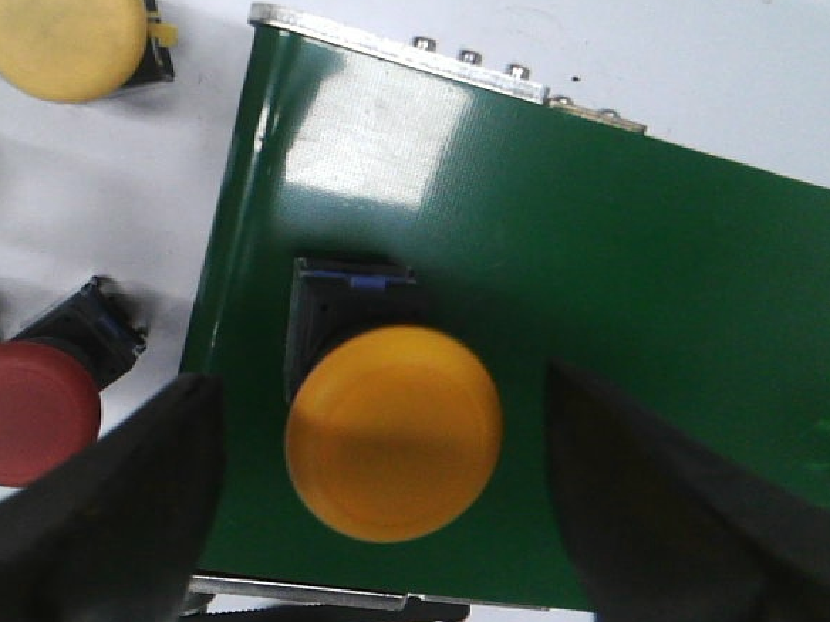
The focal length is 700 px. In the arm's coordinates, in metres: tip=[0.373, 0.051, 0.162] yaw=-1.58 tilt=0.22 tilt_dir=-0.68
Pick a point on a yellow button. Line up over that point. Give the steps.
Yellow button: at (392, 440)
Where the gripper would land: (376, 445)
Gap right in the picture ≈ 0.003 m
Gap up in the picture ≈ 0.001 m
Picture right, in the arm's axes = (cos(yaw), sin(yaw)) = (cos(-1.58), sin(-1.58)) = (-0.009, -1.000)
Picture up, in the arm's axes = (-sin(yaw), cos(yaw)) = (1.000, -0.009)
Move = gap right × picture right + gap up × picture up = 0.003 × (-0.009, -1.000) + 0.001 × (1.000, -0.009) = (0.001, -0.003) m
Goal = tip + move = (0.373, 0.051) + (0.001, -0.003) = (0.374, 0.048) m
Length of the move = √(0.001² + (-0.003)²) = 0.003 m
Lined up before moving (within 0.02 m)? 0.003 < 0.02, so yes
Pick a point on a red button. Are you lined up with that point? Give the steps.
Red button: at (20, 405)
Where the gripper would land: (376, 445)
Gap right in the picture ≈ -0.079 m
Gap up in the picture ≈ -0.018 m, ignoring height (the point only appears above the landing spot because of the viewpoint)
Picture right, in the arm's axes = (cos(yaw), sin(yaw)) = (cos(-1.58), sin(-1.58)) = (-0.009, -1.000)
Picture up, in the arm's axes = (-sin(yaw), cos(yaw)) = (1.000, -0.009)
Move = gap right × picture right + gap up × picture up = -0.079 × (-0.009, -1.000) + (-0.018) × (1.000, -0.009) = (-0.017, 0.079) m
Goal = tip + move = (0.373, 0.051) + (-0.017, 0.079) = (0.356, 0.130) m
Length of the move = √((-0.017)² + 0.079²) = 0.081 m
Lined up (within 0.02 m)? 0.081 ≥ 0.02, so no
